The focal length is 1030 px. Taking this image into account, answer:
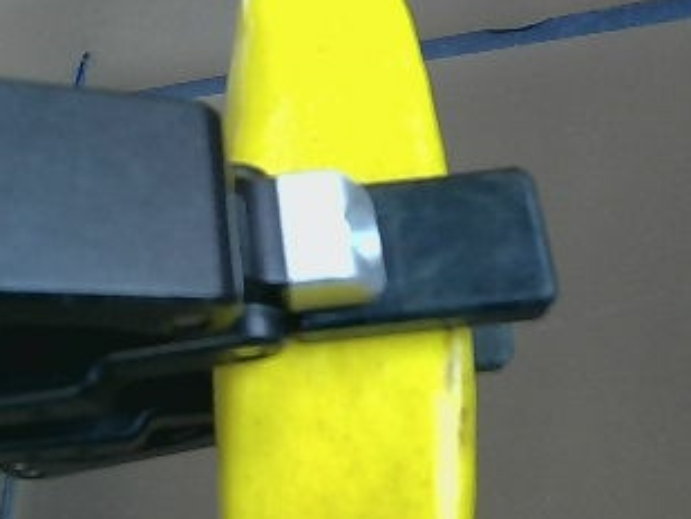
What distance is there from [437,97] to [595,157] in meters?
0.08

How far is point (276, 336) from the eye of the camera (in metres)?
0.13

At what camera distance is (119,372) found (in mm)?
130

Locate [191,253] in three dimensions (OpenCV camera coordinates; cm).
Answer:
(-1.7, -0.1, 11.4)

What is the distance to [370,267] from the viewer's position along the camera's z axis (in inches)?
4.99

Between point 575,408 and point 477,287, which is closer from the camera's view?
point 477,287

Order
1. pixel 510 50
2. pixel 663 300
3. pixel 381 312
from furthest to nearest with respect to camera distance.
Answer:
1. pixel 510 50
2. pixel 663 300
3. pixel 381 312

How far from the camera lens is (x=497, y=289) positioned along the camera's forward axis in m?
0.13

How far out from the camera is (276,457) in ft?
0.43

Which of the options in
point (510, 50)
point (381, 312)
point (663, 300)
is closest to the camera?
point (381, 312)

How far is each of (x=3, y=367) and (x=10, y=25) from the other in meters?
0.61

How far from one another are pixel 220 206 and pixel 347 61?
3.8 centimetres

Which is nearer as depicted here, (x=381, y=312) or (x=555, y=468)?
(x=381, y=312)

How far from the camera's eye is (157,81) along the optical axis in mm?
576

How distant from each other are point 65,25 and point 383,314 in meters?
0.57

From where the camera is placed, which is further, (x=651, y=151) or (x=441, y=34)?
(x=441, y=34)

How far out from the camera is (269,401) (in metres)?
0.13

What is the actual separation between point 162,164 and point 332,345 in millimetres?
33

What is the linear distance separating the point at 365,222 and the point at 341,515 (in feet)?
0.12

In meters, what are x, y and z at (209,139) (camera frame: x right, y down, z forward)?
(-0.016, -0.014, 0.120)

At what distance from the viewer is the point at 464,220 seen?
13.3cm

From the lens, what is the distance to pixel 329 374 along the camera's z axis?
0.430 ft

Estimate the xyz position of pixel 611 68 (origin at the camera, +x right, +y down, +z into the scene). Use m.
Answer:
(0.102, -0.074, 0.407)
